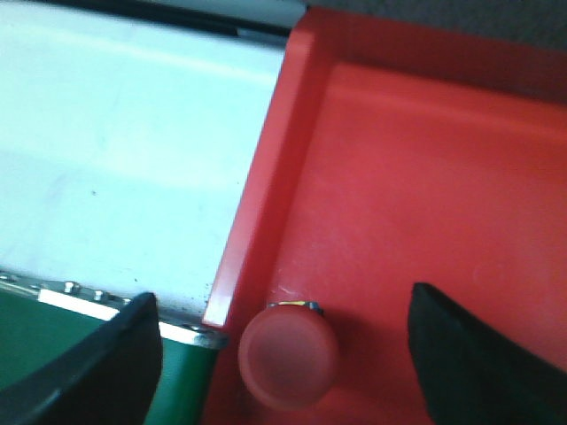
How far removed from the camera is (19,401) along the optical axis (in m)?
0.069

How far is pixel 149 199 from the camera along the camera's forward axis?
0.263 meters

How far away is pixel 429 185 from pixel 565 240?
0.076m

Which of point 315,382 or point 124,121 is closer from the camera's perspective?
point 315,382

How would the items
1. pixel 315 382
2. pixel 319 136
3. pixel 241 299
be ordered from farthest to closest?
pixel 319 136 > pixel 241 299 > pixel 315 382

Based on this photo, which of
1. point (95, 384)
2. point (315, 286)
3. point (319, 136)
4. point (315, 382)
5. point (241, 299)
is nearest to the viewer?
point (95, 384)

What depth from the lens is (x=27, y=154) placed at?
0.277 m

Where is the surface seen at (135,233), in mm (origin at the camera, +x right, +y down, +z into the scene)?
(-86, 18, 259)

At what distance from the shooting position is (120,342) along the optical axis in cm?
9.0

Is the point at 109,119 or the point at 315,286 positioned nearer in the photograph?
the point at 315,286

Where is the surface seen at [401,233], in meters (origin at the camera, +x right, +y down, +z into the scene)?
(0.068, 0.017, 0.247)

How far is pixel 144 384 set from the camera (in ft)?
0.338

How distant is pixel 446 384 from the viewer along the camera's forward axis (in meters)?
0.095

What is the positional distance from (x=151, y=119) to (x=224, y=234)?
0.089 metres

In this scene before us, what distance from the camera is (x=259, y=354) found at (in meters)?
0.162

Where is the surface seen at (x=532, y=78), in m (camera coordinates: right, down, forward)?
(0.134, -0.066, 0.235)

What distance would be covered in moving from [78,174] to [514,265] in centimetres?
25.8

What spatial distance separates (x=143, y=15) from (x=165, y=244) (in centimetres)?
15.6

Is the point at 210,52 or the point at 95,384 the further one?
the point at 210,52

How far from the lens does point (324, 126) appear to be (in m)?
0.265

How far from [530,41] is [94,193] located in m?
0.248

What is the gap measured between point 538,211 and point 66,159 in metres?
0.279

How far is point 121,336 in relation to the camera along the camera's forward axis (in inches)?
3.59
